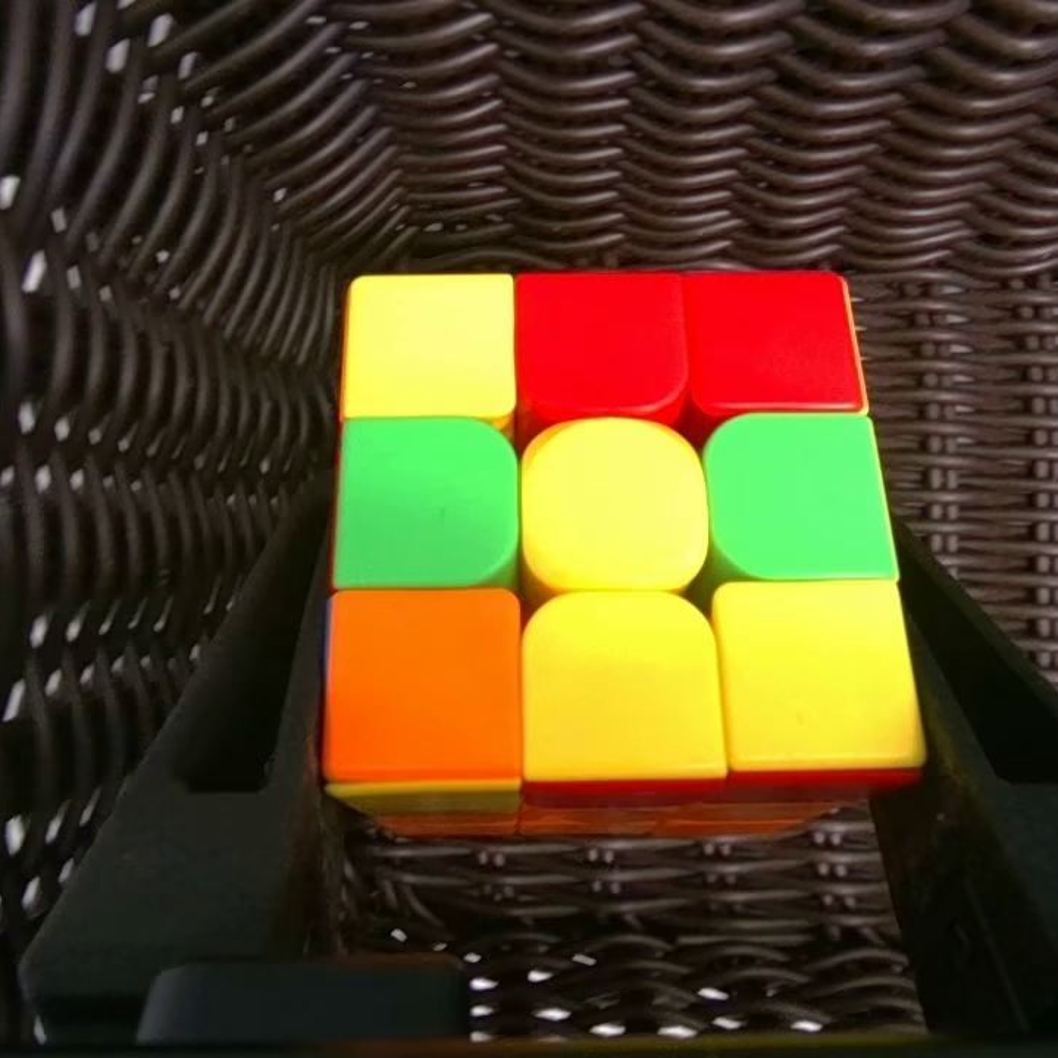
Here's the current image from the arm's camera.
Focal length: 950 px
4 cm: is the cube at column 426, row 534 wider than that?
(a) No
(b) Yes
a
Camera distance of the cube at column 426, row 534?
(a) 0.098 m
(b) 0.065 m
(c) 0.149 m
a
